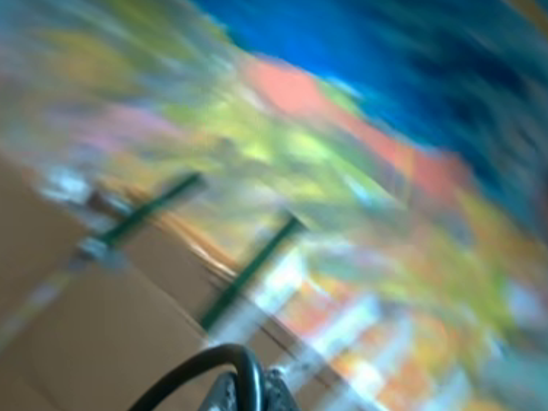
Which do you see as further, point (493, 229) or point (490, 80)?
point (490, 80)

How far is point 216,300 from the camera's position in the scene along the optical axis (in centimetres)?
95.6

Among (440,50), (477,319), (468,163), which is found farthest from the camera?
(440,50)

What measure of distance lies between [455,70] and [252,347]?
753mm

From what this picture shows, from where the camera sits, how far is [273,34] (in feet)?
3.801

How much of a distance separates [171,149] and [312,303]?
46.5cm

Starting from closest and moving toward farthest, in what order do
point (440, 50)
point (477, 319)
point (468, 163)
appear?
point (477, 319), point (468, 163), point (440, 50)

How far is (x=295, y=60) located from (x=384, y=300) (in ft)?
1.932

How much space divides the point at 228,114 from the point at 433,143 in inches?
18.16

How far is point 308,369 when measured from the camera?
905mm

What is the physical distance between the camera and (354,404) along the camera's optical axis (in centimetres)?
88.3

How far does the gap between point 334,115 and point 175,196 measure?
39.9 centimetres

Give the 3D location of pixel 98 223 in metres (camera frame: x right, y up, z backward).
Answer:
(-0.381, -0.040, -1.011)

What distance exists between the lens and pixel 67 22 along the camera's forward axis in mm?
1189

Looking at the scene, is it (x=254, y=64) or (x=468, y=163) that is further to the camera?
(x=254, y=64)

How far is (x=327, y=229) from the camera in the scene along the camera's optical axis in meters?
1.004

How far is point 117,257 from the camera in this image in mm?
989

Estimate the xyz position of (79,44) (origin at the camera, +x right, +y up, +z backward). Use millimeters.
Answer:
(-481, 397, -1168)

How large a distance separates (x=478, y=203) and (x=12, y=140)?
1.050 metres

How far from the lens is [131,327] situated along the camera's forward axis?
3.092 ft

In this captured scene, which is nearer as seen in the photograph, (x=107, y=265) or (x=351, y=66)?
(x=107, y=265)

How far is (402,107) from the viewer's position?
3.545 ft

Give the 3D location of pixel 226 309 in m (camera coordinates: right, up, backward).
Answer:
(-0.097, -0.212, -0.950)
